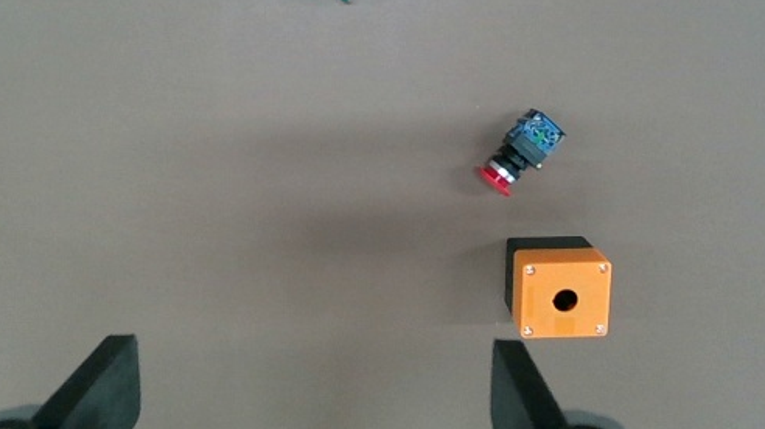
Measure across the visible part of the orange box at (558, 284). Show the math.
Actual span ≈ 8.9 cm
Opposite edges: (558, 237), (558, 336)
Span in the image = 336 − 237 = 99 px
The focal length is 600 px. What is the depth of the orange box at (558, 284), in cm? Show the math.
Depth = focal length × actual span / span in the image = 600 × 8.9 / 99 = 53.9 cm
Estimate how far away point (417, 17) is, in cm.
53.9
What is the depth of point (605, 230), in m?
0.58
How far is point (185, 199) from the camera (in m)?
0.57
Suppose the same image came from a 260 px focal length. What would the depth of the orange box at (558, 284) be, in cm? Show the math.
Depth = focal length × actual span / span in the image = 260 × 8.9 / 99 = 23.4 cm
